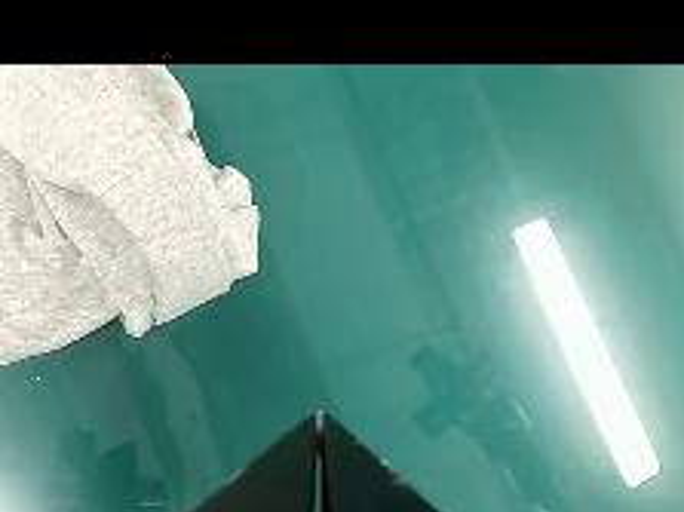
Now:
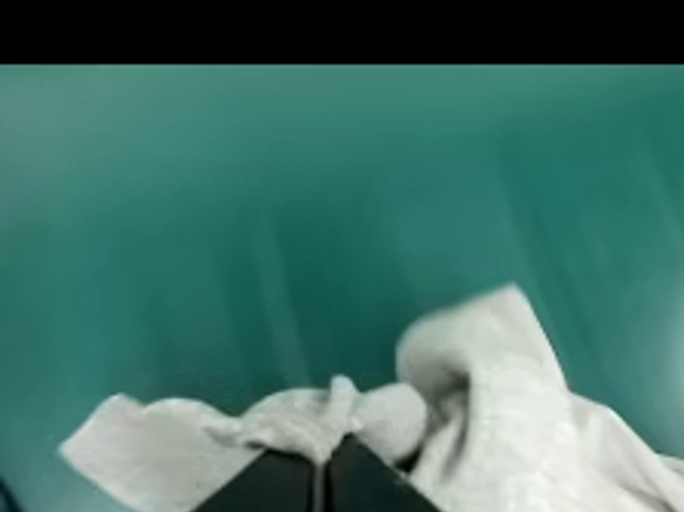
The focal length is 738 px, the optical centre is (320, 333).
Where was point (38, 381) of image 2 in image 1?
out of view
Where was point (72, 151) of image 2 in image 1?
out of view
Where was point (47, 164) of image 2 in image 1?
out of view
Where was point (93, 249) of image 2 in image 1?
out of view
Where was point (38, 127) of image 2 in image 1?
out of view
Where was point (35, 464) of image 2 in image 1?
out of view
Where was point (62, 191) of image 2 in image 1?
out of view
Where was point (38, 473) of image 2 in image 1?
out of view
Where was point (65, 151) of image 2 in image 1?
out of view
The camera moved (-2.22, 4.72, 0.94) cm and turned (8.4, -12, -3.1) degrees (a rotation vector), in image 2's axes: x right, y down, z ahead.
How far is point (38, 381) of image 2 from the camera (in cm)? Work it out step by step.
Same point in image 1: out of view, so can't triangulate
Depth by eye ~ 47.9 cm
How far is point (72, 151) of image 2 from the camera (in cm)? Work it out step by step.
Same point in image 1: out of view, so can't triangulate
Depth by eye ~ 53.4 cm
